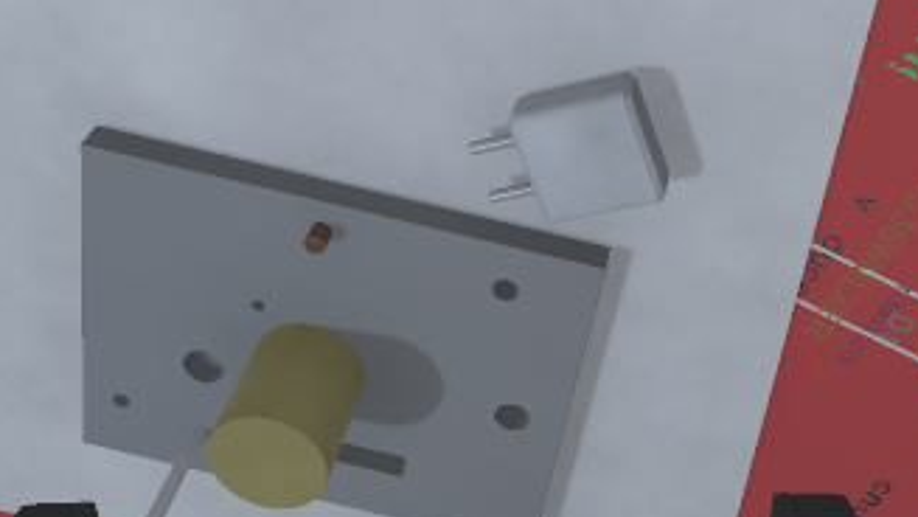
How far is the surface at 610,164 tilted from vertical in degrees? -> About 90 degrees
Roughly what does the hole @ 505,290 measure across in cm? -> About 0.9 centimeters
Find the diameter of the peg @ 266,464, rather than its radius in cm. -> About 4.2 centimeters
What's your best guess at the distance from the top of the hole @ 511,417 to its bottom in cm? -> About 1.1 centimeters
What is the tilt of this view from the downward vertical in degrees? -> About 39 degrees
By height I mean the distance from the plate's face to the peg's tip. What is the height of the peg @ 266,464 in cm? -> About 4.8 centimeters
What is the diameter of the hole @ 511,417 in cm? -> About 1.3 centimeters
